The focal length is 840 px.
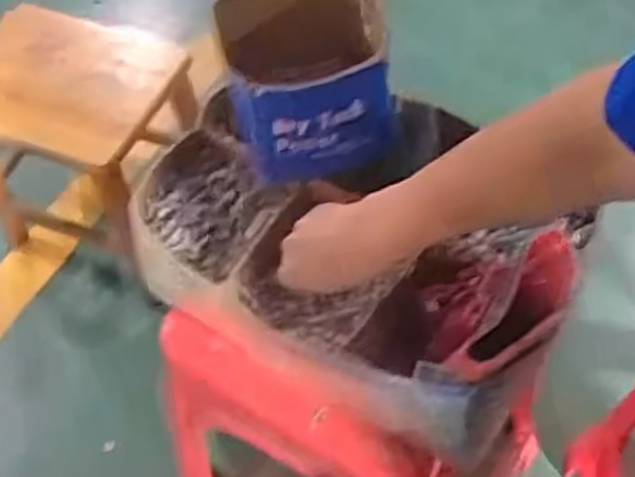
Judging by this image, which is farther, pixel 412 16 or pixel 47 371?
pixel 412 16

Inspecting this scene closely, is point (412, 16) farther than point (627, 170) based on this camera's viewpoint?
Yes

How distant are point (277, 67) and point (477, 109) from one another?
139.1cm

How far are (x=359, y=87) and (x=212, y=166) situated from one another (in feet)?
0.613

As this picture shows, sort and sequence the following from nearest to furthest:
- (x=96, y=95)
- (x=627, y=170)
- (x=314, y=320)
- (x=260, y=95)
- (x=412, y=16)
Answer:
(x=627, y=170) → (x=260, y=95) → (x=314, y=320) → (x=96, y=95) → (x=412, y=16)

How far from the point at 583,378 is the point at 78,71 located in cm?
89.3

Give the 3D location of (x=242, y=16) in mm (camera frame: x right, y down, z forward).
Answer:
(-68, -201, 764)

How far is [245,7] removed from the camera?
0.760m

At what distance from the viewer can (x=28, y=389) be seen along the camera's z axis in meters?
1.295

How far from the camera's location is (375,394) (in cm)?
67.3

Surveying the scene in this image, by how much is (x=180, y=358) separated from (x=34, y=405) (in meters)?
0.565

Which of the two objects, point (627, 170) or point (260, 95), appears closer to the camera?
point (627, 170)

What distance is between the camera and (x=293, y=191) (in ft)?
2.546

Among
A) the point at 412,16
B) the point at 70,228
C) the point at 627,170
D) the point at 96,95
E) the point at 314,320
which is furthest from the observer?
the point at 412,16

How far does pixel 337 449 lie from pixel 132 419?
0.638 m

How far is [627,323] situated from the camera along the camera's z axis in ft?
4.287

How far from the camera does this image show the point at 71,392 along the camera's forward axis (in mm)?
1310

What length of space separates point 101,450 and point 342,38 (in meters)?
0.770

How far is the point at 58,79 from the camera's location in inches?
47.85

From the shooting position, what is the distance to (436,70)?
209.9 centimetres

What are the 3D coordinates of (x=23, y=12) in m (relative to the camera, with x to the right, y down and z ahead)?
(-0.447, -0.344, 1.279)

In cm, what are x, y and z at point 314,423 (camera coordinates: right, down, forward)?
(-0.3, 16.6, 75.9)

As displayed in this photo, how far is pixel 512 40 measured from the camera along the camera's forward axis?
6.996 ft
